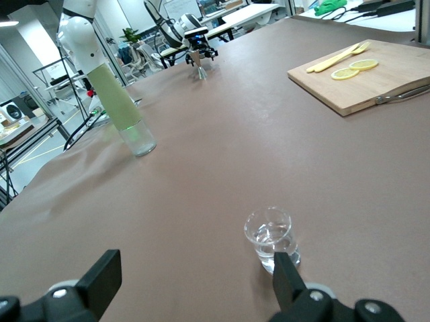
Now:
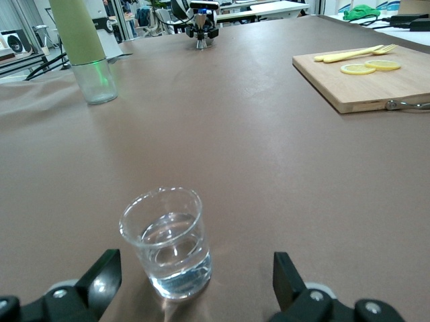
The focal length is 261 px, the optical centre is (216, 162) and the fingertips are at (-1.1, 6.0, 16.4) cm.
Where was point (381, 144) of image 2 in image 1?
[380, 135]
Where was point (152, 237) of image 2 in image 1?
[261, 237]
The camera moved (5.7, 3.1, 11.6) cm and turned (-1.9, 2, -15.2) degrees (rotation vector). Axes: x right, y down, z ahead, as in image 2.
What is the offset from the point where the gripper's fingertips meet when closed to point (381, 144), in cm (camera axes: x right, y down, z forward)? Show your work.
In image 1: (380, 135)
Lens distortion: small
Corrected for the turn = (380, 135) rotated by (1.9, -2, 15.2) degrees = (370, 169)
Disparity in y = 169 − 144 = 25 px
Pixels from centre = 169 − 162 = 7 px
Depth = (focal length × move down − pixels from centre × move ahead) / disparity = (261 × 3.1 − 7 × 11.6) / 25 = (809.1 − 81.2) / 25 = 727.9 / 25 = 29.1 cm
Right of the camera ≈ 18.6 cm
Down from the camera ≈ -2.0 cm
From the fingertips = (right, down, depth) − fingertips = (18.6, -2.0, 29.1) − (-1.1, 6.0, 16.4) = (19.7, -8.0, 12.7) cm
Would the fingertips close on that exact spot? no
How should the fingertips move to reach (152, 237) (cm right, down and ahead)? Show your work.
In image 1: (261, 237)
Lens distortion: small
Corrected for the turn = (261, 237) rotated by (1.9, -2, 15.2) degrees = (232, 235)
Disparity in x = 232 − 152 = 80 px
Pixels from centre = 232 − 216 = 16 px
Depth = (focal length × move right − pixels from centre × move ahead) / disparity = (261 × 5.7 − 16 × 11.6) / 80 = (1487.7 − 185.6) / 80 = 1302.1 / 80 = 16.3 cm
Right of the camera = (x − centre x) × depth / focal length = (152 − 216) × 16.3 / 261 = -4.0 cm
Down from the camera = (y − centre y) × depth / focal length = (237 − 162) × 16.3 / 261 = 4.7 cm
From the fingertips = (right, down, depth) − fingertips = (-4.0, 4.7, 16.3) − (-1.1, 6.0, 16.4) = (-2.9, -1.3, -0.1) cm
Would the fingertips close on that exact spot? maybe
